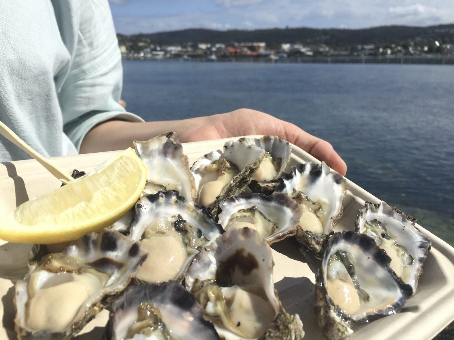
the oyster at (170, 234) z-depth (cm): 31.3
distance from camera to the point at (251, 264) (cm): 28.7
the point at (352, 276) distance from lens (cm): 30.0
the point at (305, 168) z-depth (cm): 38.4
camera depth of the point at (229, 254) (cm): 29.2
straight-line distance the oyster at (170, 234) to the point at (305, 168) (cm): 13.0
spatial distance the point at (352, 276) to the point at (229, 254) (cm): 7.9
